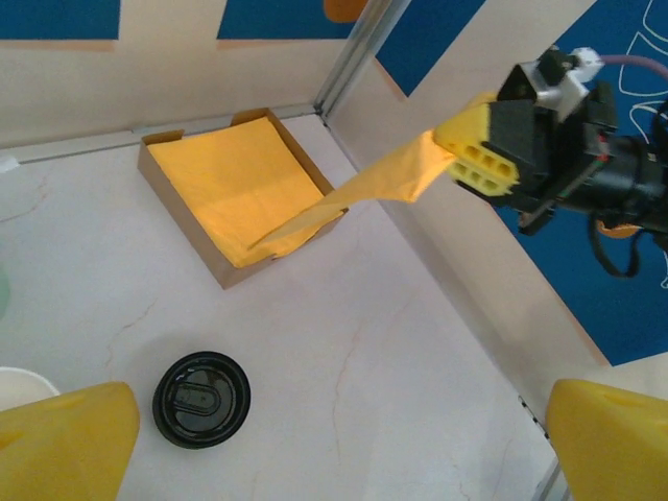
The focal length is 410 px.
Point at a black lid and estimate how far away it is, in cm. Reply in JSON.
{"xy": [203, 394], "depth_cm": 41.2}
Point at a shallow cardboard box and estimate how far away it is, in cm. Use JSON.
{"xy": [228, 276], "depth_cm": 49.1}
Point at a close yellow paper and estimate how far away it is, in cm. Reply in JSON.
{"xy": [400, 176], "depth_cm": 26.3}
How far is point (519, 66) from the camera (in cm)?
32.2
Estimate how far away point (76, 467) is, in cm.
7.4
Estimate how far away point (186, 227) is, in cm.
51.2
